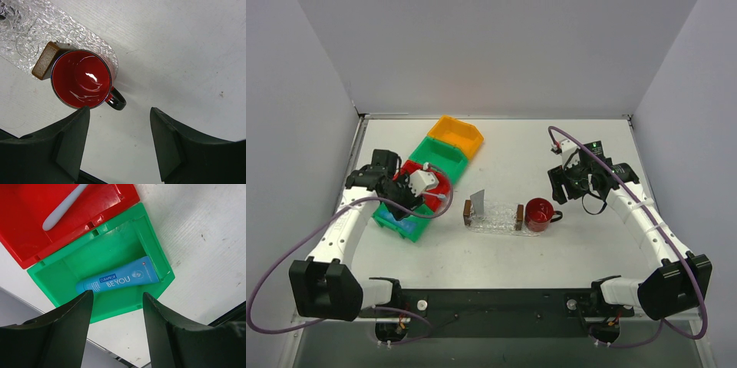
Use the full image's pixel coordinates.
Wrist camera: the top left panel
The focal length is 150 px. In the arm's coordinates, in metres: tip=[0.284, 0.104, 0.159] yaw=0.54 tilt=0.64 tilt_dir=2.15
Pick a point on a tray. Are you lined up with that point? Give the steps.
Tray: at (23, 30)
Going straight down, the gripper lands at: (123, 82)
Error right in the image ≈ -0.190 m
Error up in the image ≈ 0.100 m
Image right, in the arm's axes = (cos(yaw), sin(yaw)) = (cos(0.54), sin(0.54)) = (0.858, 0.514)
Image up, in the arm's axes = (-sin(yaw), cos(yaw)) = (-0.514, 0.858)
Move = error right * image right + error up * image up = -0.190 * (0.858, 0.514) + 0.100 * (-0.514, 0.858) = (-0.214, -0.012) m
Target = tip + move = (0.284, 0.104) + (-0.214, -0.012) = (0.070, 0.092) m
Length of the move = sqrt((-0.214)^2 + (-0.012)^2) = 0.214 m
Lined up (within 0.02 m)? 0.214 >= 0.02, so no
